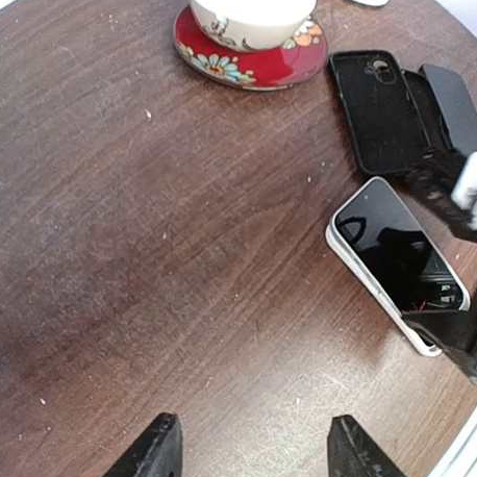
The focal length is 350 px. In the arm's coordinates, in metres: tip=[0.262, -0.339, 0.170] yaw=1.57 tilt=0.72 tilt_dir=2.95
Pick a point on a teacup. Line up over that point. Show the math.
Teacup: at (246, 21)
Spot straight below the gripper: (218, 382)
Offset right in the picture ≈ 0.004 m
Offset up in the picture ≈ 0.269 m
Picture right, in the arm's axes = (cos(yaw), sin(yaw)) = (cos(1.57), sin(1.57)) = (0.001, 1.000)
Picture up, in the arm's axes = (-sin(yaw), cos(yaw)) = (-1.000, 0.001)
Move = offset right * picture right + offset up * picture up = 0.004 * (0.001, 1.000) + 0.269 * (-1.000, 0.001) = (-0.269, 0.004) m
Goal = tip + move = (0.262, -0.339) + (-0.269, 0.004) = (-0.007, -0.335) m
Length of the move = sqrt((-0.269)^2 + 0.004^2) = 0.269 m
Lined up before the move (within 0.02 m)? 0.269 >= 0.02, so no
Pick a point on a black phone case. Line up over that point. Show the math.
Black phone case: at (390, 141)
Spot straight below the gripper: (218, 382)
Offset right in the picture ≈ 0.152 m
Offset up in the picture ≈ 0.211 m
Picture right, in the arm's axes = (cos(yaw), sin(yaw)) = (cos(1.57), sin(1.57)) = (0.001, 1.000)
Picture up, in the arm's axes = (-sin(yaw), cos(yaw)) = (-1.000, 0.001)
Move = offset right * picture right + offset up * picture up = 0.152 * (0.001, 1.000) + 0.211 * (-1.000, 0.001) = (-0.211, 0.152) m
Goal = tip + move = (0.262, -0.339) + (-0.211, 0.152) = (0.051, -0.187) m
Length of the move = sqrt((-0.211)^2 + 0.152^2) = 0.260 m
Lined up before the move (within 0.02 m)? 0.260 >= 0.02, so no
